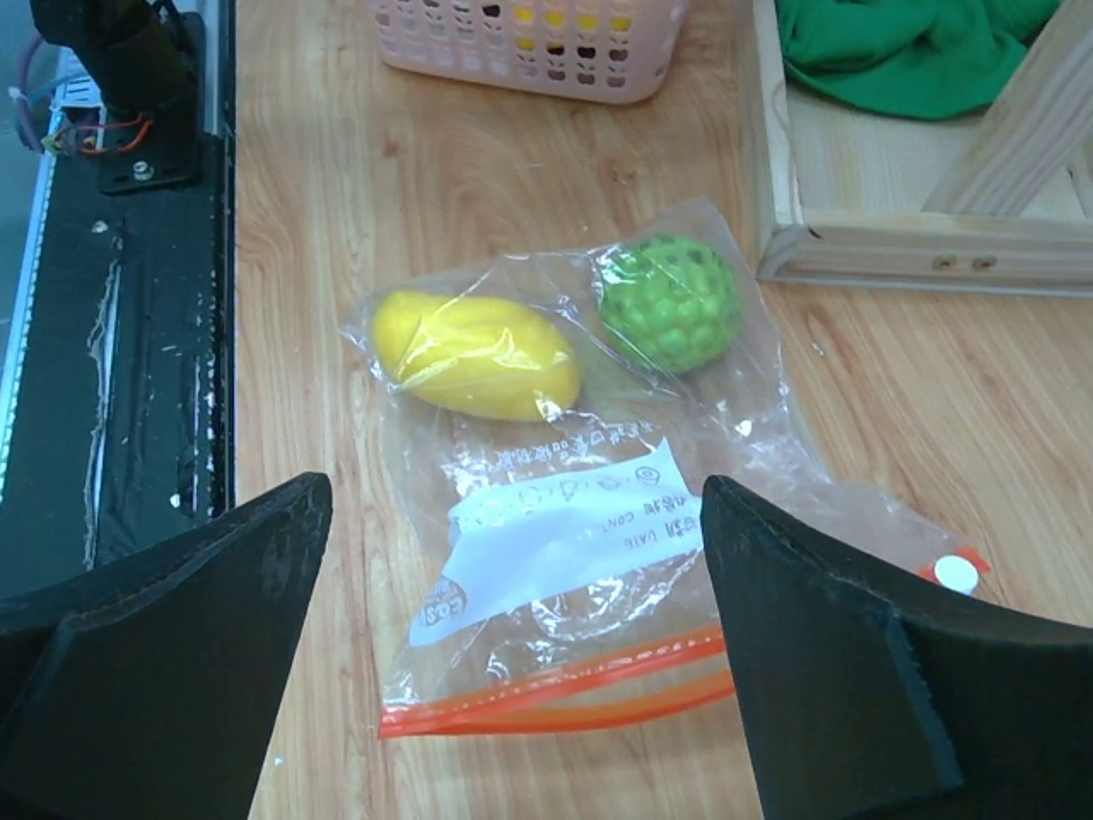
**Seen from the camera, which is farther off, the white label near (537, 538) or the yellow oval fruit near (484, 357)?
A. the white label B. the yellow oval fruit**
B

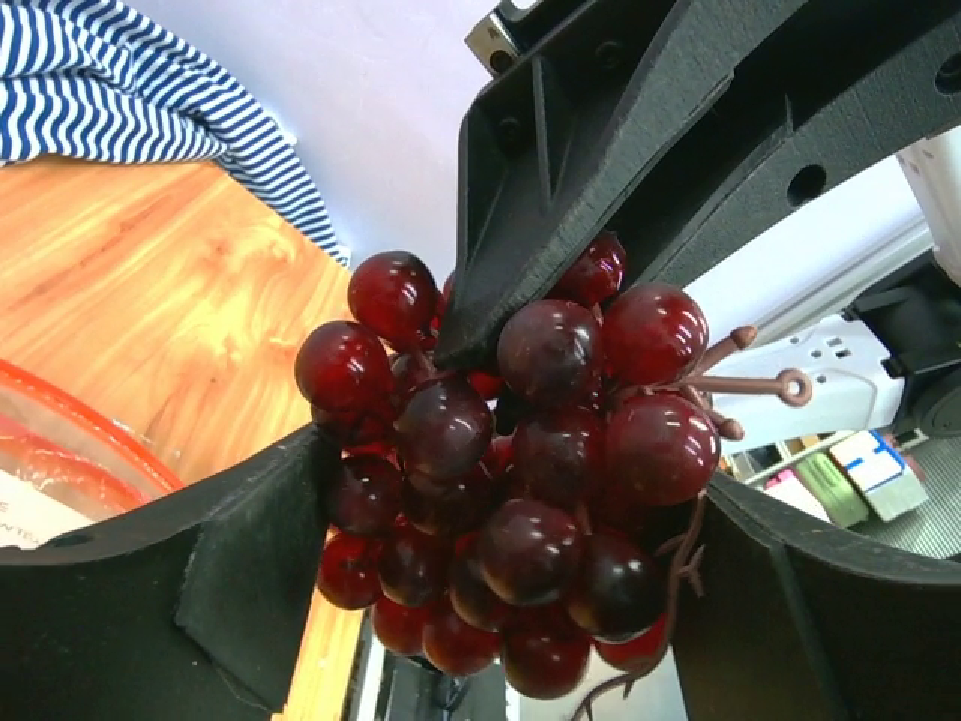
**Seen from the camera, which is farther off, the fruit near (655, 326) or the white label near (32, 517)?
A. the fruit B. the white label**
B

